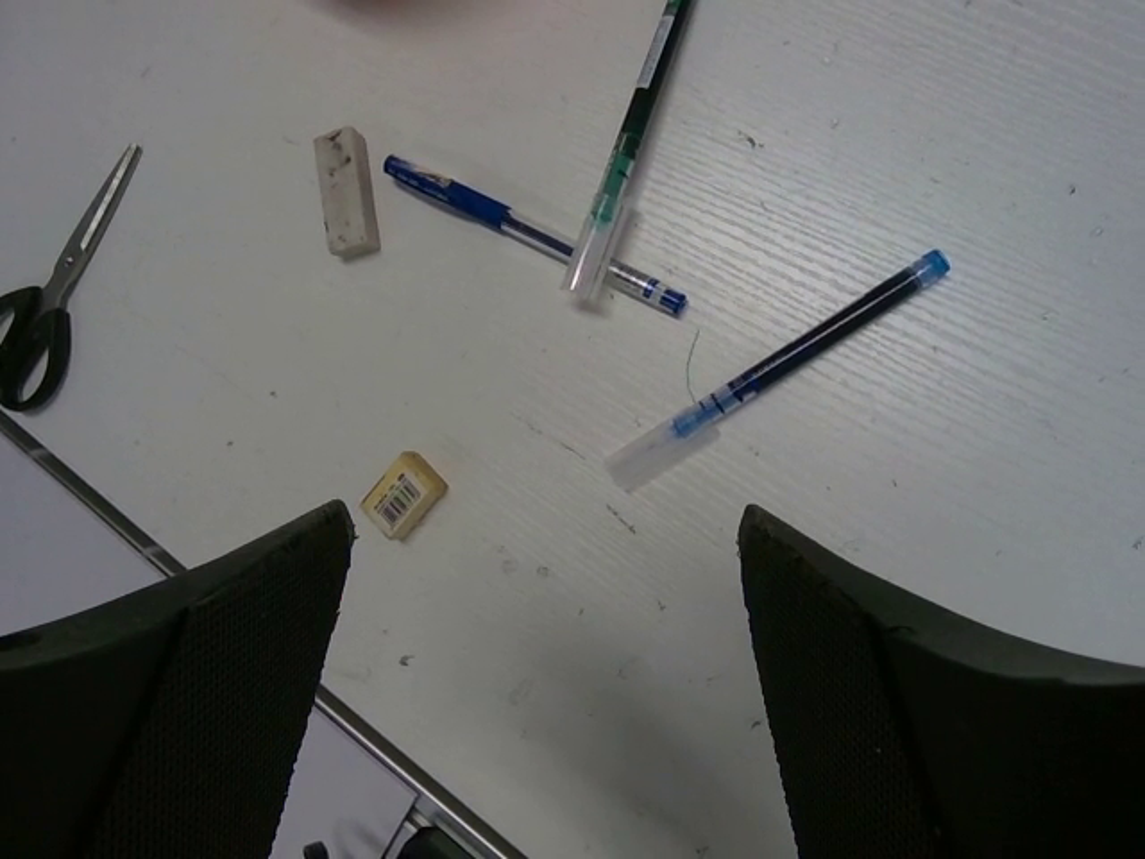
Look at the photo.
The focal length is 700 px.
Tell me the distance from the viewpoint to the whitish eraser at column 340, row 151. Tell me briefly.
Depth: 31.0 centimetres.
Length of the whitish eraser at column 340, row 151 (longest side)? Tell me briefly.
It comes to about 5.7 centimetres.
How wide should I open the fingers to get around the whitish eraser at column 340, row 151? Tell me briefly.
Maybe 2.4 centimetres.
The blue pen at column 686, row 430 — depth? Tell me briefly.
It's roughly 26.8 centimetres from the lens.
